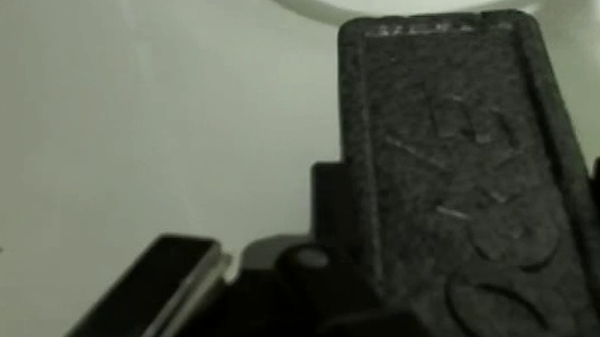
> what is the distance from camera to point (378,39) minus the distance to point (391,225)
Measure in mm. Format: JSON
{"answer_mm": 34}
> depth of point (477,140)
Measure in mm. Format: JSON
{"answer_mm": 154}
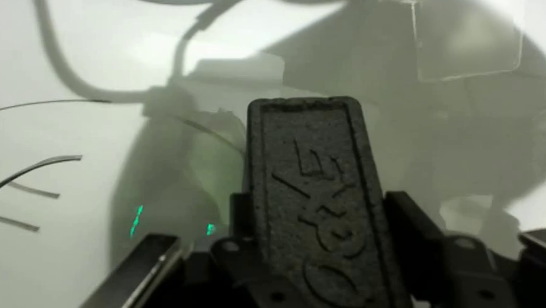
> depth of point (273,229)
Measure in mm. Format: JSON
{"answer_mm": 146}
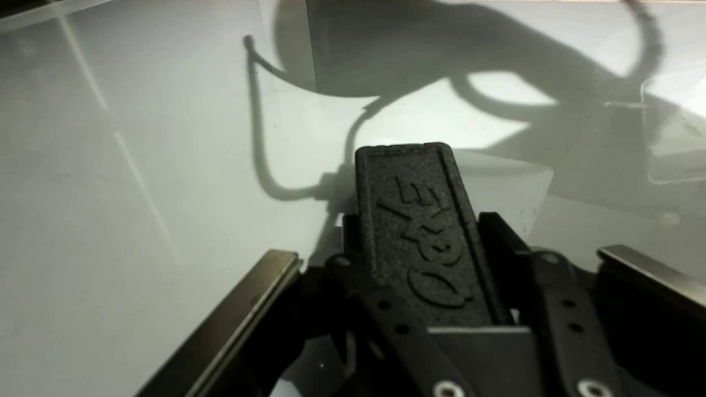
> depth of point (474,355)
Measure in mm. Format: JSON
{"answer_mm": 88}
